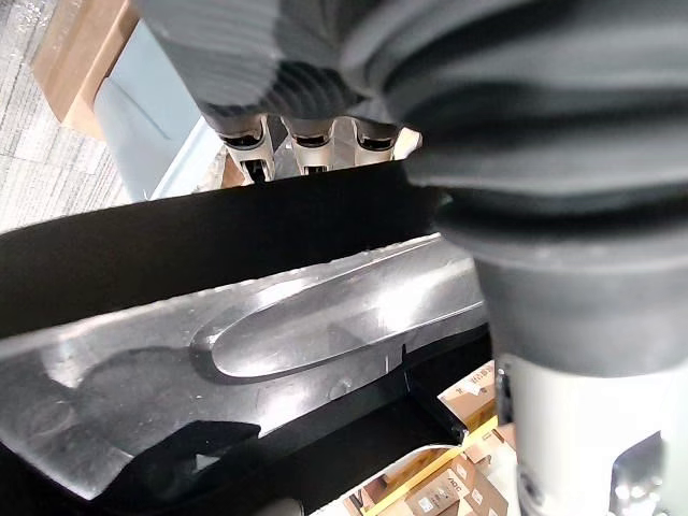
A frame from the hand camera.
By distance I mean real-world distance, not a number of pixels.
The segment joining the spot at pixel x=534, y=459 and the spot at pixel x=192, y=75 has a length of 13.3cm.
The segment joining the spot at pixel x=217, y=323 and the spot at pixel x=550, y=447 has a length of 9.3cm.
The segment joining the spot at pixel x=549, y=469 and the spot at pixel x=172, y=352 has a length of 10.6cm.
The range from the camera to the spot at pixel x=217, y=323 is 9.9cm.
Seen from the camera, the spot at pixel x=549, y=469 lies at a depth of 7.9cm.
